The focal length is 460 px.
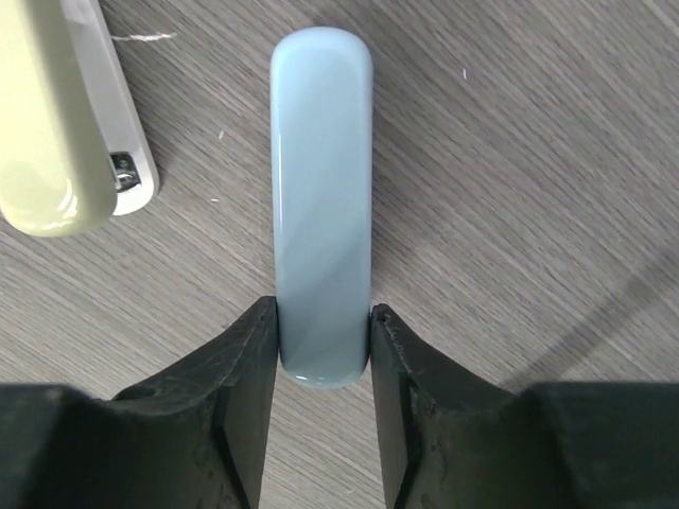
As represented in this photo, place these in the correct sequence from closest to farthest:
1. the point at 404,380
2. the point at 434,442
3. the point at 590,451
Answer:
the point at 590,451 < the point at 434,442 < the point at 404,380

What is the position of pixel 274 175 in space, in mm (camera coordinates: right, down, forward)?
(-18, -22, 129)

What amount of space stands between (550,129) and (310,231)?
98 mm

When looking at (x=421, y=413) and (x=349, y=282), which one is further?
(x=349, y=282)

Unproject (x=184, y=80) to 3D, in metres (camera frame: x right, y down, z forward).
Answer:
(-0.055, -0.061, 0.160)

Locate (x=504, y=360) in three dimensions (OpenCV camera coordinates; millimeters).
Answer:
(70, 45, 196)

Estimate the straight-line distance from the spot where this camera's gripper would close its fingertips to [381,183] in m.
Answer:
0.053

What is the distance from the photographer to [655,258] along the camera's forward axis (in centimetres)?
18.0

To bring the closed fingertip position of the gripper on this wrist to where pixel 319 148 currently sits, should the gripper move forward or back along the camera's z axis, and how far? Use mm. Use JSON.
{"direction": "back", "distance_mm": 23}

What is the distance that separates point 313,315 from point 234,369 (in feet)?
0.166

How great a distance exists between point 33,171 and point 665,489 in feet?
0.472

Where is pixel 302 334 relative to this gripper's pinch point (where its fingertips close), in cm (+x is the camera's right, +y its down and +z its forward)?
(-0.6, 0.7, -1.2)

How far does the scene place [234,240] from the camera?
0.180 meters

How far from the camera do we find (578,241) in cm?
17.8

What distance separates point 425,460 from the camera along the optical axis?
2.59 inches

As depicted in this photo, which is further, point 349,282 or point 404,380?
point 349,282

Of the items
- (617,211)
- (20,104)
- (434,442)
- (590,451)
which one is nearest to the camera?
(590,451)

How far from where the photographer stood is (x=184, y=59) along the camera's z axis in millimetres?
158

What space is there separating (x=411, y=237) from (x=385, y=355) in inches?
3.07

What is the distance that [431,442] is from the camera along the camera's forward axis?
63 mm

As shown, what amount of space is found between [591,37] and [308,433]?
193 millimetres

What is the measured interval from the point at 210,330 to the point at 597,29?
0.596 feet

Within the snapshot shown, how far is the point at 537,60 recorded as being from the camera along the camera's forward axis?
157 millimetres

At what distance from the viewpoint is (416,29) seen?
0.154 m

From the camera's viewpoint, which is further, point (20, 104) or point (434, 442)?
point (20, 104)

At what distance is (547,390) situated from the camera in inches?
1.46

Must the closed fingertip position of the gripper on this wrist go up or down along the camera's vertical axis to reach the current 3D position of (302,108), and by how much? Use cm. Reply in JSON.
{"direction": "up", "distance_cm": 5.7}
